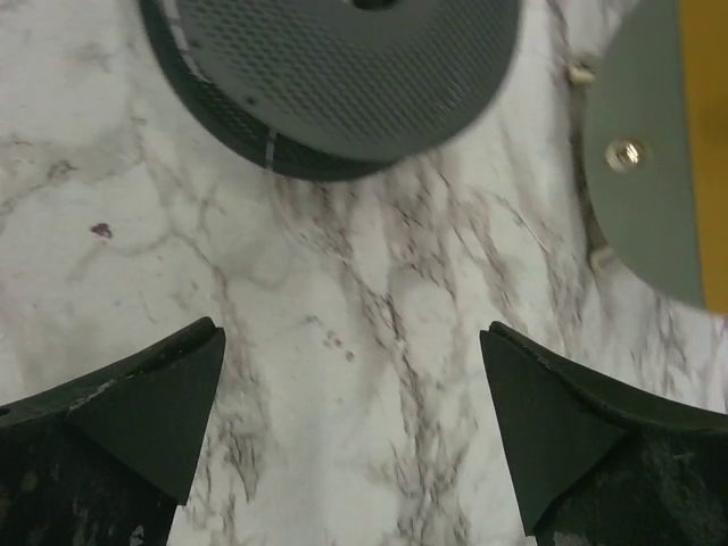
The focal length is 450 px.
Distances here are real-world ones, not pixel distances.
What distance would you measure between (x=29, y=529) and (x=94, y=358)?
0.585 feet

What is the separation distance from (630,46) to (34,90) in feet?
1.153

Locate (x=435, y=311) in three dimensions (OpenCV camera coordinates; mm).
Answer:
(47, 24, 309)

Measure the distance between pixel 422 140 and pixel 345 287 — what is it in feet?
0.338

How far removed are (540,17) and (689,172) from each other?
16.8 cm

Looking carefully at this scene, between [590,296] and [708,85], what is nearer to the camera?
[708,85]

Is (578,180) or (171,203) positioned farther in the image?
(578,180)

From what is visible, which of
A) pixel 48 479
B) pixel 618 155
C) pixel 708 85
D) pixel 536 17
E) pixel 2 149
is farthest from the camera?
pixel 536 17

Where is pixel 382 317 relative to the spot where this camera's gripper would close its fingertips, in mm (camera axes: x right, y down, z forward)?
(16, 8, 143)

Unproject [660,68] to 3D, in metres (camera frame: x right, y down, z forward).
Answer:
(0.185, -0.131, 0.278)

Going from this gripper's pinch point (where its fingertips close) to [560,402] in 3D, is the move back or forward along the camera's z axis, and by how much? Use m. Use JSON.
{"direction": "back", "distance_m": 0.060}

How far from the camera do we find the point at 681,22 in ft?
0.865

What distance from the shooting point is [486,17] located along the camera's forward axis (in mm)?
239

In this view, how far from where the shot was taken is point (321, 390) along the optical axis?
276 millimetres

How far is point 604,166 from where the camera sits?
327mm

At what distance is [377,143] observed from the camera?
0.703 feet

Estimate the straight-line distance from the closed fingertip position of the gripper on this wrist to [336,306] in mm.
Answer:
130

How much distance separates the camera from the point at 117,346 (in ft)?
0.750

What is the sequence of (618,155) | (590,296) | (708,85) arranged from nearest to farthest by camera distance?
(708,85) → (618,155) → (590,296)

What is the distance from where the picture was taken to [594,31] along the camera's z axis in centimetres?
37.1

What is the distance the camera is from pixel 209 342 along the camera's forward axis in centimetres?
14.3

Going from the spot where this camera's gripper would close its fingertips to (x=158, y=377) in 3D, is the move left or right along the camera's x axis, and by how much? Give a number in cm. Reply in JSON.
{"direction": "left", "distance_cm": 4.5}

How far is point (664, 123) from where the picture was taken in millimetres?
282

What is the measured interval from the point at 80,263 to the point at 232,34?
13.4cm

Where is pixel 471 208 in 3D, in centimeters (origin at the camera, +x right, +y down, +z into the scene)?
(7.5, -4.9, 32.1)

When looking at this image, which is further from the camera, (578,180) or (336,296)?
(578,180)

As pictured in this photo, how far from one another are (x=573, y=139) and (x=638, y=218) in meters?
0.091
